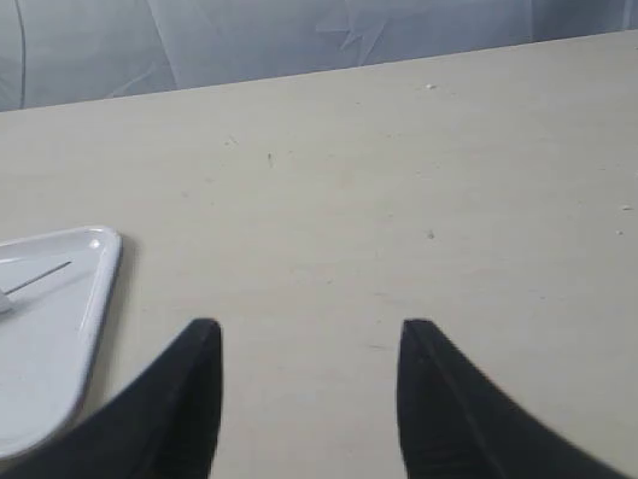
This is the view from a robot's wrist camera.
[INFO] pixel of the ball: can't see any ball
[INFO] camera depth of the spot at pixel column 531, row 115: 52.6 centimetres
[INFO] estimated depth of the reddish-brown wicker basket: reddish-brown wicker basket not visible
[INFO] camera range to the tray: 42.0 centimetres
